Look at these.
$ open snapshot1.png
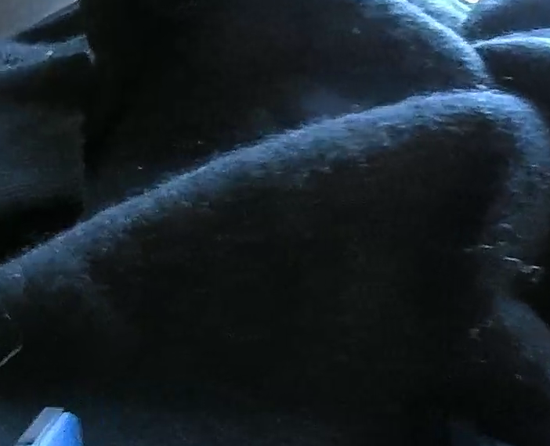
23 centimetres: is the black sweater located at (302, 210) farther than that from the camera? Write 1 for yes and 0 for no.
0
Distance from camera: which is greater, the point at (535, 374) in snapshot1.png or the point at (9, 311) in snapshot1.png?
point at (9, 311) in snapshot1.png
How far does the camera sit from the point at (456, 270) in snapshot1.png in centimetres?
9.3
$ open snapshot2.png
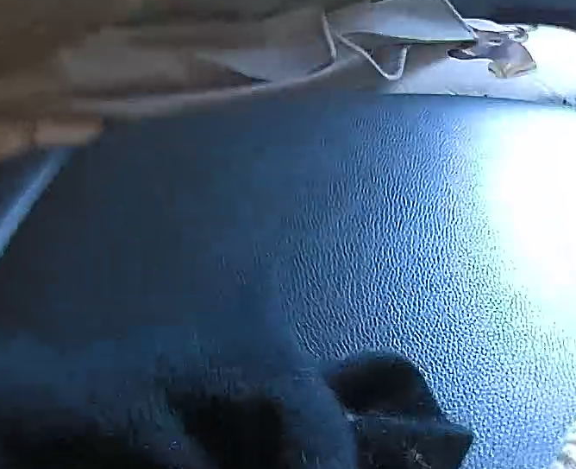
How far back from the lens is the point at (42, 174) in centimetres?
37.2
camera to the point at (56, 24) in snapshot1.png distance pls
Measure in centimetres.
22.4
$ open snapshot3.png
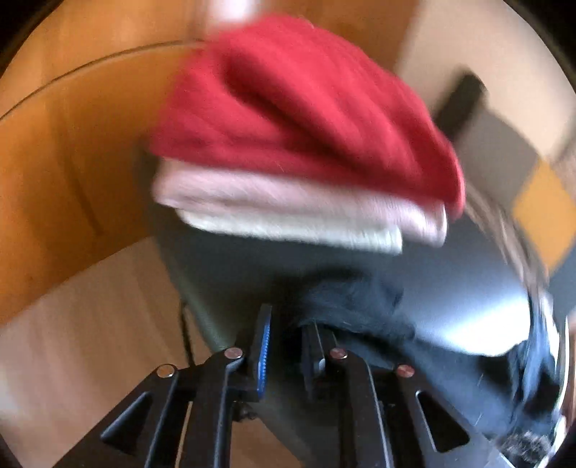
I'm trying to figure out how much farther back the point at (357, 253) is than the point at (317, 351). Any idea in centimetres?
15.1
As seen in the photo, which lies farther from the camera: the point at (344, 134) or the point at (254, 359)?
point at (344, 134)
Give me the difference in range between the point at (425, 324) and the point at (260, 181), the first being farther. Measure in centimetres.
5.1
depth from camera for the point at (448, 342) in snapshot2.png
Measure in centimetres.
18.2
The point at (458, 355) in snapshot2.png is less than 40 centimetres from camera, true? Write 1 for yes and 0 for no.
1
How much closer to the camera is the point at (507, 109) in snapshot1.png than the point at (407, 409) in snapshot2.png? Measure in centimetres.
6.5
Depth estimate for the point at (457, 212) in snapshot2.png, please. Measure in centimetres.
24.0
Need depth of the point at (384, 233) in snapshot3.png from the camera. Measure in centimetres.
19.6
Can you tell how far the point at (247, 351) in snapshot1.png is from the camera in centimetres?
11.0
